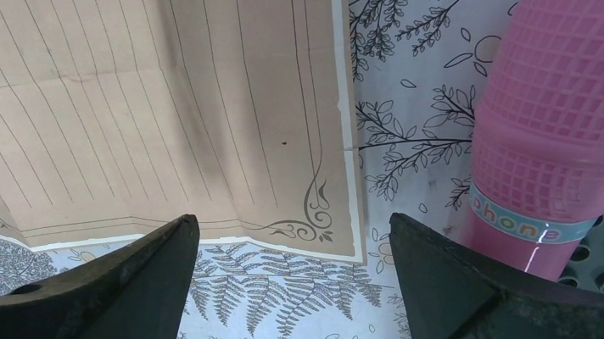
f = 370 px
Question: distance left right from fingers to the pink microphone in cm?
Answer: right 6.8

